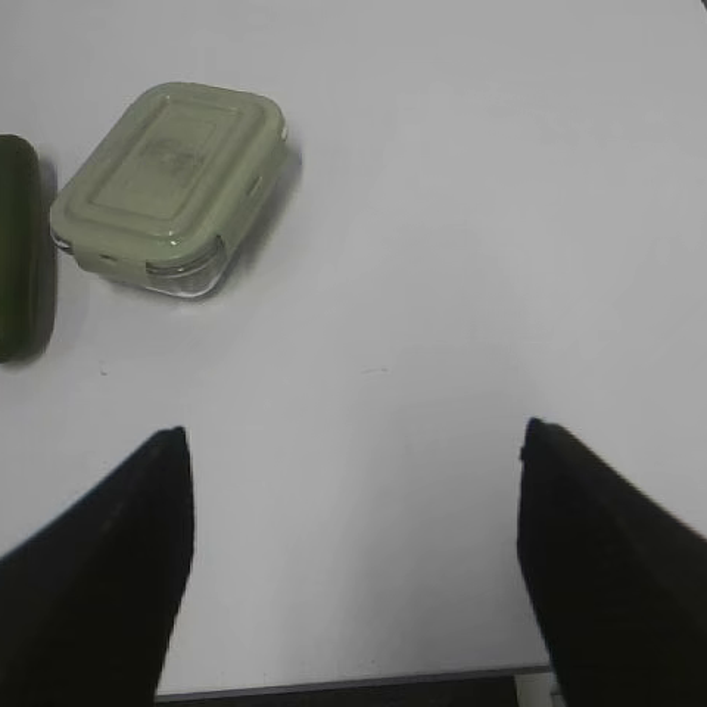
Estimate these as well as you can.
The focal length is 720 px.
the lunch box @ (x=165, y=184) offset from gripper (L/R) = left 10 cm
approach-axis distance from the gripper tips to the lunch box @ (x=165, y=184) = 30 cm
